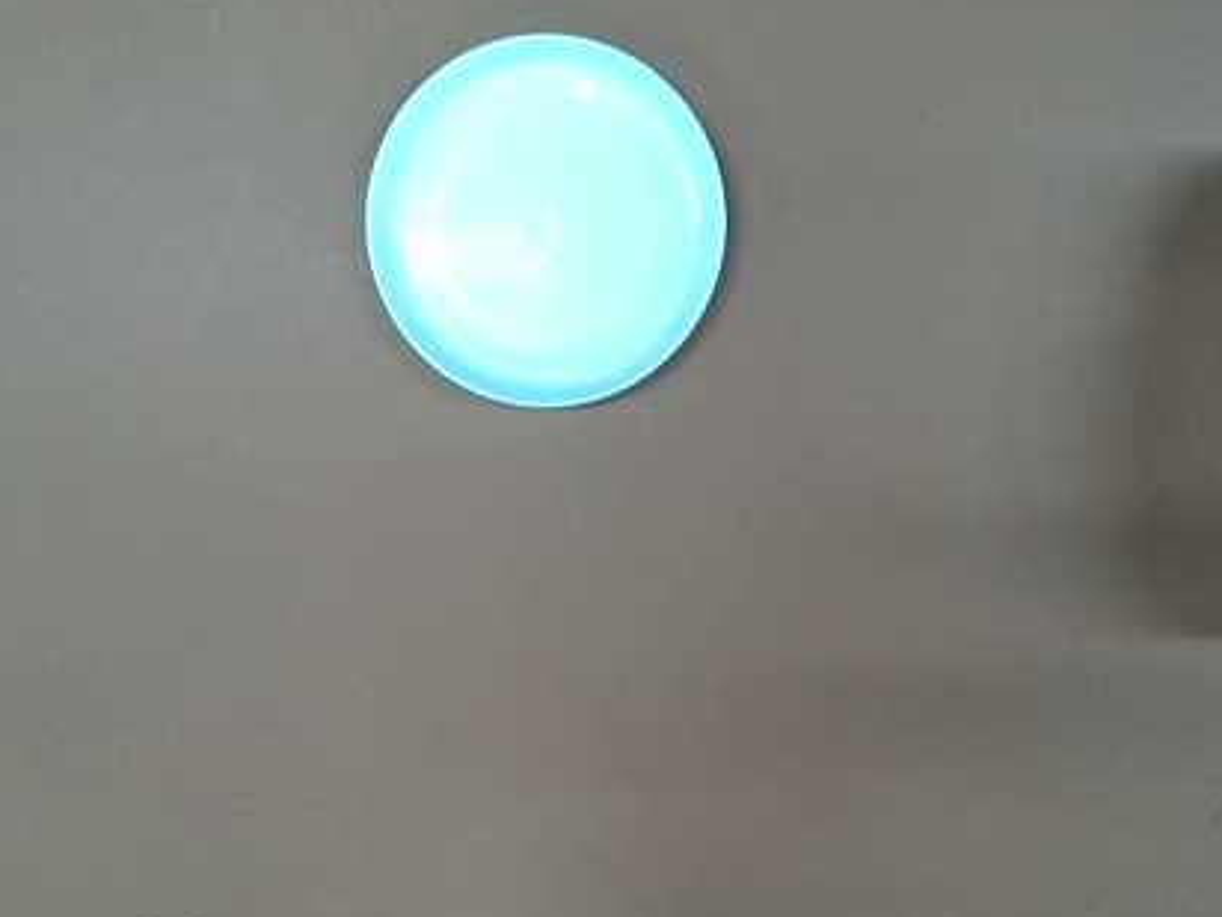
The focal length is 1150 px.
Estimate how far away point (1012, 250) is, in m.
0.600
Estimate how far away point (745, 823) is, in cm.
66.1
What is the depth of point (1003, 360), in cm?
61.0
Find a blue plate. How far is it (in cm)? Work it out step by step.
Location: (550, 221)
Edge pixels: (414, 89), (676, 352)
Apparent size = √((676 - 414)² + (352 - 89)²) = 371 px
Actual size ≈ 18.8 cm
Depth = focal length · actual size / apparent size = 1150 · 18.8 / 371 = 58.3 cm
